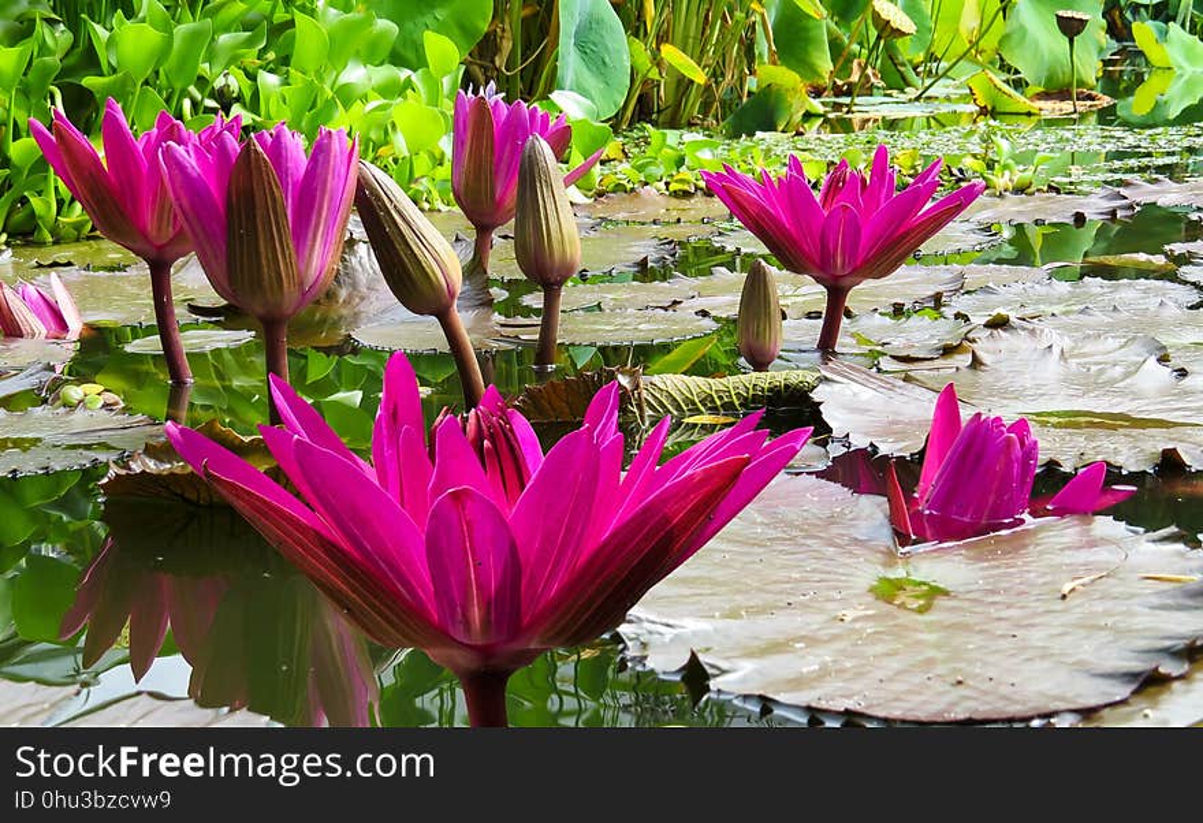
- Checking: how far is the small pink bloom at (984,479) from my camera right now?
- 62.0 cm
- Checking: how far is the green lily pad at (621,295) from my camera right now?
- 109.2 cm
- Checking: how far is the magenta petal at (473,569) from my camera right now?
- 45.7 cm
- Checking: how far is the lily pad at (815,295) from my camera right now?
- 110.2 cm
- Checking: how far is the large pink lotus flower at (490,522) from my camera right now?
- 45.3 cm
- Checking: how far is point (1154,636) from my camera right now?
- 54.9 cm
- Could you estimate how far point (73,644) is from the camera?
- 58.0 cm
